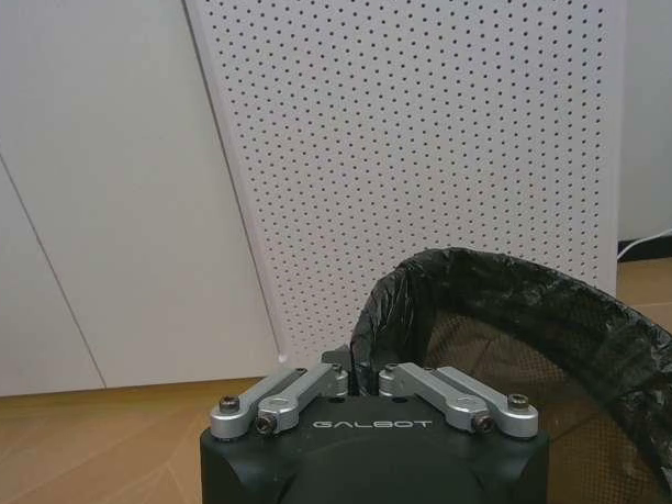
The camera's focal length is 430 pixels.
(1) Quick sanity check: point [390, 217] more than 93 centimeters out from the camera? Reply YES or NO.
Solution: NO
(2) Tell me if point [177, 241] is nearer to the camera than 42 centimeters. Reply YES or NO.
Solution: NO
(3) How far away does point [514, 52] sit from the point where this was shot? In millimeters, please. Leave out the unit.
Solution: 545
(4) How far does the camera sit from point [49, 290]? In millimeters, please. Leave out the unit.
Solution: 832
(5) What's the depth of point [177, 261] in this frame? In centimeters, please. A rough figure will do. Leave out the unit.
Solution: 77
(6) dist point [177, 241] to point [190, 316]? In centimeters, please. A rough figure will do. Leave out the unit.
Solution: 15
